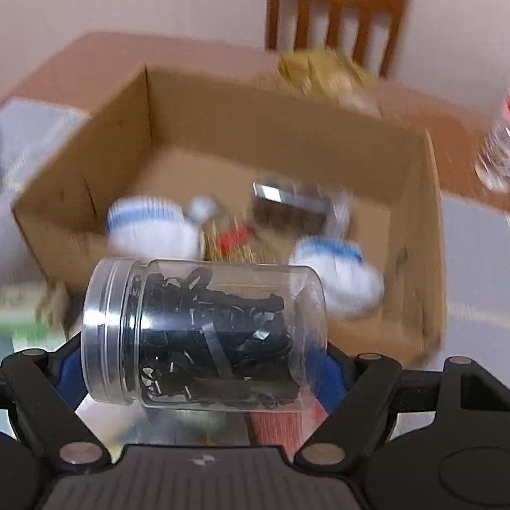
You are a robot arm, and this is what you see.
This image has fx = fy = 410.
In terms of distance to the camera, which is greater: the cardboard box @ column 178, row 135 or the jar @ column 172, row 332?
the cardboard box

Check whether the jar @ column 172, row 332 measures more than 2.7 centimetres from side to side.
yep

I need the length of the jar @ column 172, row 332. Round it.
0.07 metres

